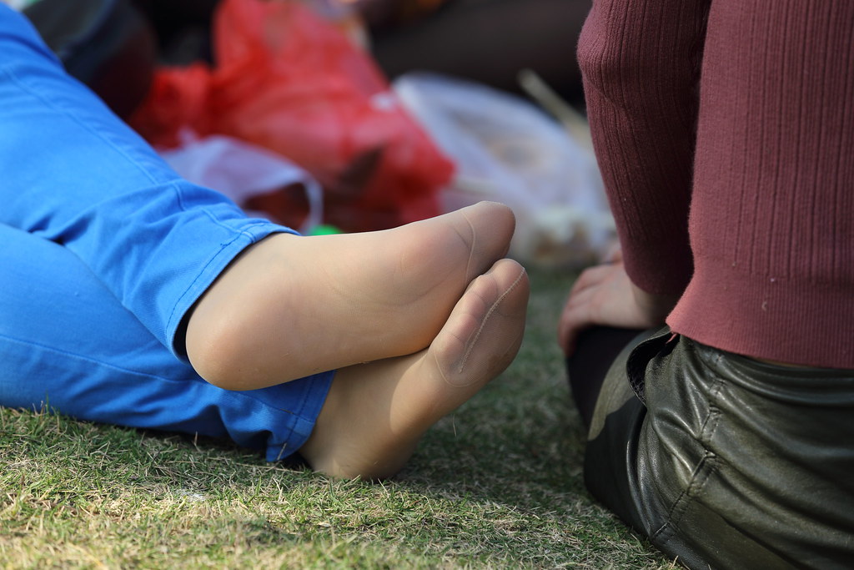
The white plastic bag @ [516, 167] appears at a camera distance of 1.22m.
